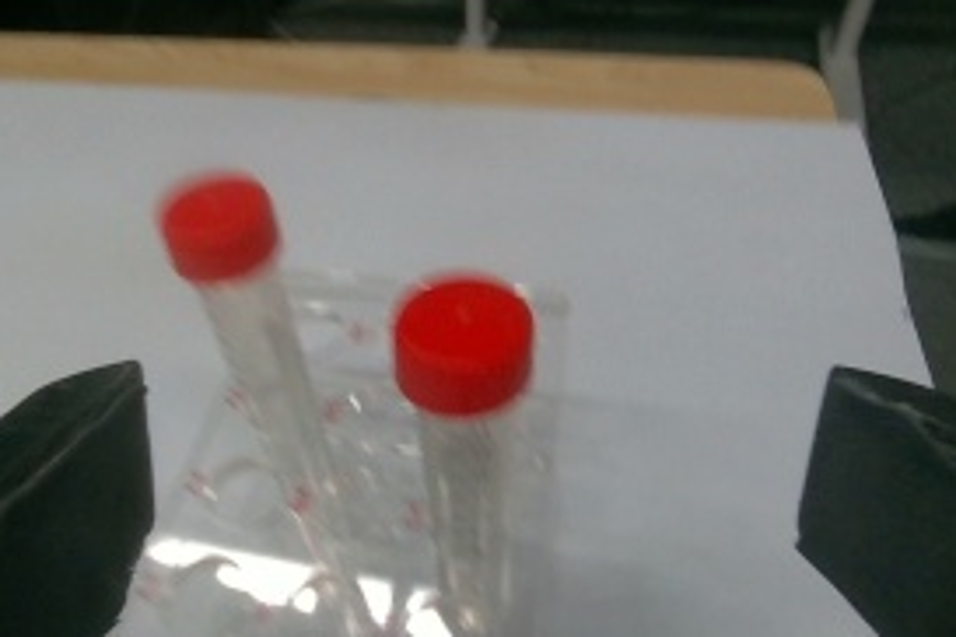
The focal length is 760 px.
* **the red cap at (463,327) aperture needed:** 1.9 centimeters.
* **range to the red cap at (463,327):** 10.9 centimeters.
